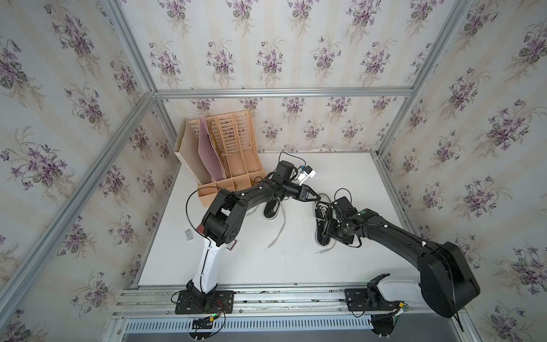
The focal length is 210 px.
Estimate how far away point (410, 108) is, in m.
1.01
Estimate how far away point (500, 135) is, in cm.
63.7
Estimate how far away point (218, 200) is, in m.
0.58
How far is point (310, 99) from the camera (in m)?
1.04
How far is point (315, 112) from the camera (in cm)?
108.7
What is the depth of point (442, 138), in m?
0.84
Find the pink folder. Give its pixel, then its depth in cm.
(210, 157), 96.2 cm
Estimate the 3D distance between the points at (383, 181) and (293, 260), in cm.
66.8
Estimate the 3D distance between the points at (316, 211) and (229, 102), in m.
0.68
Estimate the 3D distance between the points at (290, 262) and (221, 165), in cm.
51.4
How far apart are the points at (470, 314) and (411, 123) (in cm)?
78.9
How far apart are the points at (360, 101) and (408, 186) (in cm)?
49.3
